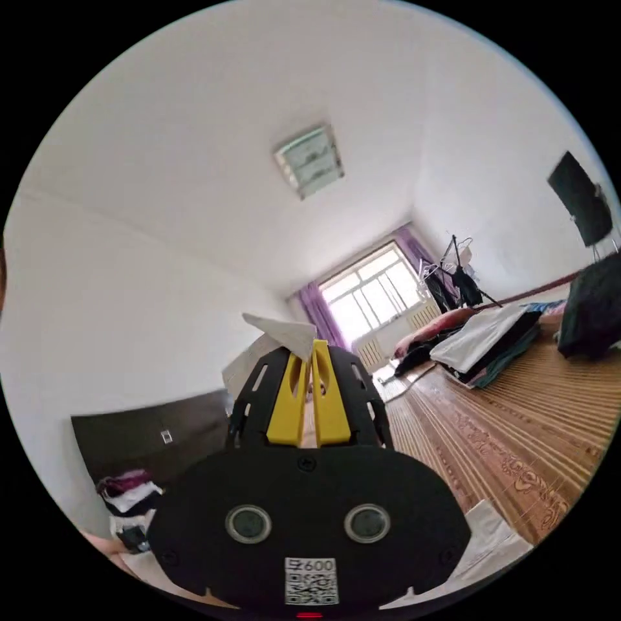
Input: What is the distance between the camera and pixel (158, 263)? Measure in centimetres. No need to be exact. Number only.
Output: 209
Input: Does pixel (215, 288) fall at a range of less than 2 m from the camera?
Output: nope
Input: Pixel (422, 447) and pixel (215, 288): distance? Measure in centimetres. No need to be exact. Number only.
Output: 352
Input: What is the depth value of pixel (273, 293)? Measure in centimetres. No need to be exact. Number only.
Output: 540
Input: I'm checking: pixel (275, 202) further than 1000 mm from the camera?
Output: yep
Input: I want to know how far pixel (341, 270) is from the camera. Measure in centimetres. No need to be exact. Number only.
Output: 549
